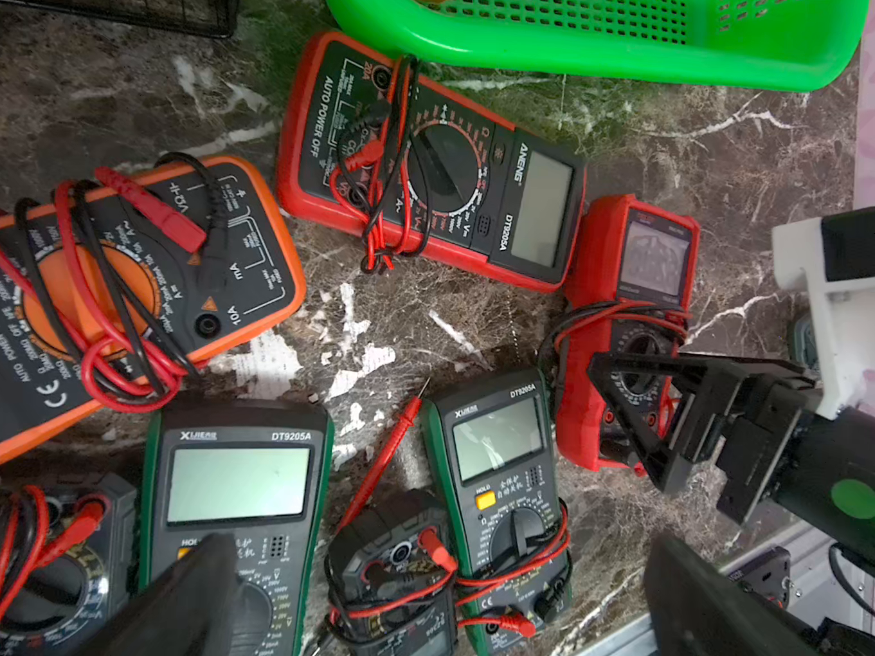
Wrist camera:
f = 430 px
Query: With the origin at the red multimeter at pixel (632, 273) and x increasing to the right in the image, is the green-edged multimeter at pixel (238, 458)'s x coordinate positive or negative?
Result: negative
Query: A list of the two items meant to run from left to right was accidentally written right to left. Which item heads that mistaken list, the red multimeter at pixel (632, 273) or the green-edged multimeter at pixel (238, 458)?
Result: the red multimeter
